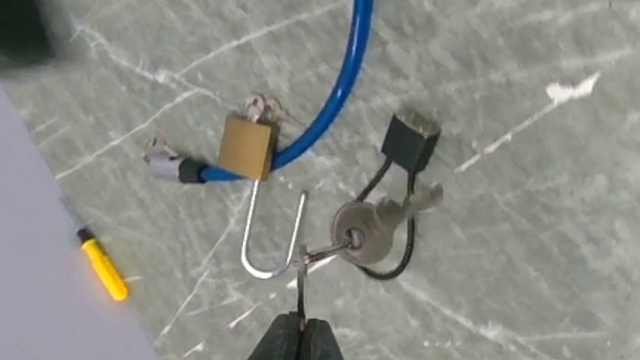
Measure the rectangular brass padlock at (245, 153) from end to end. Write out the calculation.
Actual span ≈ 4.6 cm
Edge pixels: (240, 175), (253, 122)
Span in the image = √((253 − 240)² + (175 − 122)²) = 55 px
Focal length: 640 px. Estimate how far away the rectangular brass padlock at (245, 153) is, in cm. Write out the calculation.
Distance from the camera = focal length × actual span ÷ span in the image = 640 × 4.6 ÷ 55 = 53.5 cm
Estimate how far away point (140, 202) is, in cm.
69.9
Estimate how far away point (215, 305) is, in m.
0.68
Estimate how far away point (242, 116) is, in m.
0.56
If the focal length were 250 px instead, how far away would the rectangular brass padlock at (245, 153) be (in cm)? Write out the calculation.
Distance from the camera = focal length × actual span ÷ span in the image = 250 × 4.6 ÷ 55 = 20.9 cm
